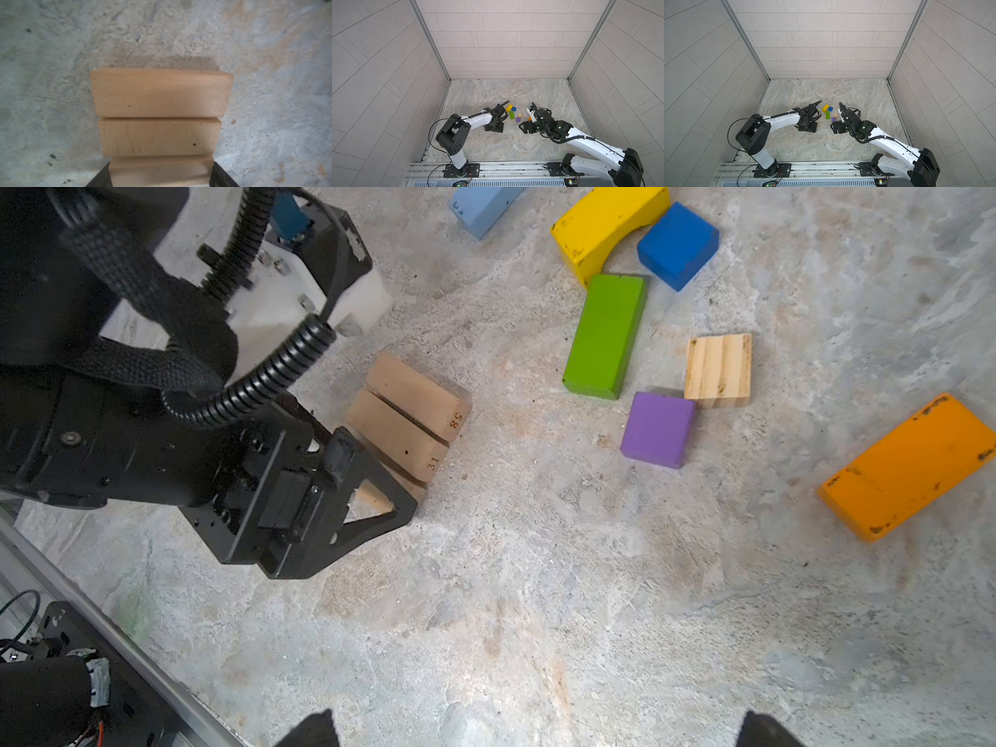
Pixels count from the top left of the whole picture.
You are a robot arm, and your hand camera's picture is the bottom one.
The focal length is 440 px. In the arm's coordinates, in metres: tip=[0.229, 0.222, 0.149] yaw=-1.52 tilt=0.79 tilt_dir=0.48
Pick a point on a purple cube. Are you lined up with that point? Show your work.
Purple cube: pixel (657, 429)
Spot straight below the gripper: (637, 662)
Gap right in the image ≈ 0.019 m
Gap up in the image ≈ 0.104 m
Image right, in the arm's axes = (cos(yaw), sin(yaw)) = (cos(-1.52), sin(-1.52)) = (0.051, -0.999)
Image up, in the arm's axes = (-sin(yaw), cos(yaw)) = (0.999, 0.051)
Move = gap right · image right + gap up · image up = 0.019 · (0.051, -0.999) + 0.104 · (0.999, 0.051) = (0.105, -0.014) m
Target = tip + move = (0.229, 0.222) + (0.105, -0.014) = (0.334, 0.208) m
Length of the move = √(0.105² + (-0.014)²) = 0.106 m
Lined up (within 0.02 m)? 0.106 ≥ 0.02, so no
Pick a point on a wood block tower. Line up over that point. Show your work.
Wood block tower: pixel (405, 418)
Spot straight below the gripper: (637, 662)
Gap right in the image ≈ -0.133 m
Gap up in the image ≈ 0.134 m
Image right, in the arm's axes = (cos(yaw), sin(yaw)) = (cos(-1.52), sin(-1.52)) = (0.051, -0.999)
Image up, in the arm's axes = (-sin(yaw), cos(yaw)) = (0.999, 0.051)
Move = gap right · image right + gap up · image up = -0.133 · (0.051, -0.999) + 0.134 · (0.999, 0.051) = (0.127, 0.140) m
Target = tip + move = (0.229, 0.222) + (0.127, 0.140) = (0.356, 0.362) m
Length of the move = √(0.127² + 0.140²) = 0.189 m
Lined up before the move (within 0.02 m)? 0.189 ≥ 0.02, so no
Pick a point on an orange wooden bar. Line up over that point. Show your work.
Orange wooden bar: pixel (911, 468)
Spot straight below the gripper: (637, 662)
Gap right in the image ≈ 0.117 m
Gap up in the image ≈ 0.076 m
Image right, in the arm's axes = (cos(yaw), sin(yaw)) = (cos(-1.52), sin(-1.52)) = (0.051, -0.999)
Image up, in the arm's axes = (-sin(yaw), cos(yaw)) = (0.999, 0.051)
Move = gap right · image right + gap up · image up = 0.117 · (0.051, -0.999) + 0.076 · (0.999, 0.051) = (0.082, -0.113) m
Target = tip + move = (0.229, 0.222) + (0.082, -0.113) = (0.311, 0.109) m
Length of the move = √(0.082² + (-0.113)²) = 0.140 m
Lined up before the move (within 0.02 m)? 0.140 ≥ 0.02, so no
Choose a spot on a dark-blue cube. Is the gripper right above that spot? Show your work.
Dark-blue cube: pixel (678, 245)
Spot straight below the gripper: (637, 662)
Gap right in the image ≈ 0.036 m
Gap up in the image ≈ 0.195 m
Image right, in the arm's axes = (cos(yaw), sin(yaw)) = (cos(-1.52), sin(-1.52)) = (0.051, -0.999)
Image up, in the arm's axes = (-sin(yaw), cos(yaw)) = (0.999, 0.051)
Move = gap right · image right + gap up · image up = 0.036 · (0.051, -0.999) + 0.195 · (0.999, 0.051) = (0.197, -0.026) m
Target = tip + move = (0.229, 0.222) + (0.197, -0.026) = (0.426, 0.196) m
Length of the move = √(0.197² + (-0.026)²) = 0.199 m
Lined up (within 0.02 m)? 0.199 ≥ 0.02, so no
